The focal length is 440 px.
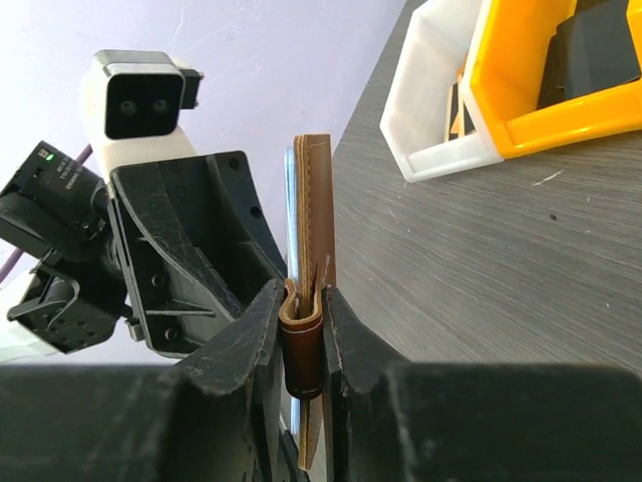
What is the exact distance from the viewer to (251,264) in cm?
22.2

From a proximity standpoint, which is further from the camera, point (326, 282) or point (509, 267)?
point (509, 267)

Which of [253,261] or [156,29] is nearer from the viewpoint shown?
[253,261]

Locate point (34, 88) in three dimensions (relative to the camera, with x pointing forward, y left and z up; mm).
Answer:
(621, 420, 223)

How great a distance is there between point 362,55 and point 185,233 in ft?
2.139

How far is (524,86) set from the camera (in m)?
0.349

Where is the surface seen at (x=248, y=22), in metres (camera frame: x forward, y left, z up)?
(0.687, 0.117, 0.348)

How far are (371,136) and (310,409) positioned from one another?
54.5 cm

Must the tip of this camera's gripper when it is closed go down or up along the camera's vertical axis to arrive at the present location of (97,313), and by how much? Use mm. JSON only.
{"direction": "down", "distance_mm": 35}

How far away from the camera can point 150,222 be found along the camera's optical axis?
0.674 ft

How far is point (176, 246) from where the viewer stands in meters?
0.203

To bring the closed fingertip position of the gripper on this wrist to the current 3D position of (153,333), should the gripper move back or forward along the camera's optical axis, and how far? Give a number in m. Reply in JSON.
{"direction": "forward", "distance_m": 0.072}

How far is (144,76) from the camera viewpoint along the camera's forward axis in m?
0.216

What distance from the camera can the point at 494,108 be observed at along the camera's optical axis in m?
0.334

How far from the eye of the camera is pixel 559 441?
0.102 feet

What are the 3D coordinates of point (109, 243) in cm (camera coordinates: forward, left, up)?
(28.5, 14.1, -0.2)

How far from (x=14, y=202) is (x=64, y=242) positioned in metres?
0.036

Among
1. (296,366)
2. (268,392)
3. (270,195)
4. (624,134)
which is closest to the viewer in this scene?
(268,392)

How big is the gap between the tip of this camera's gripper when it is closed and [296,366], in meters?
0.036

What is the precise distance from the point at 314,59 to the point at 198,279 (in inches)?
24.88

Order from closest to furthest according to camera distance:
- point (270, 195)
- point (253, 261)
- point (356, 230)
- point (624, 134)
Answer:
point (253, 261) → point (624, 134) → point (356, 230) → point (270, 195)

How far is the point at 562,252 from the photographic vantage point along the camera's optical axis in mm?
309

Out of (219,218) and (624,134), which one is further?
(624,134)

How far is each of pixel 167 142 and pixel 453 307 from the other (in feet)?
0.880

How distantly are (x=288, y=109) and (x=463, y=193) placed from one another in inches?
16.63

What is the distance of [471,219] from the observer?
397mm

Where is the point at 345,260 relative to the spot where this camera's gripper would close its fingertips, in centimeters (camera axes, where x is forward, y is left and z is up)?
(41.5, -3.8, -0.8)
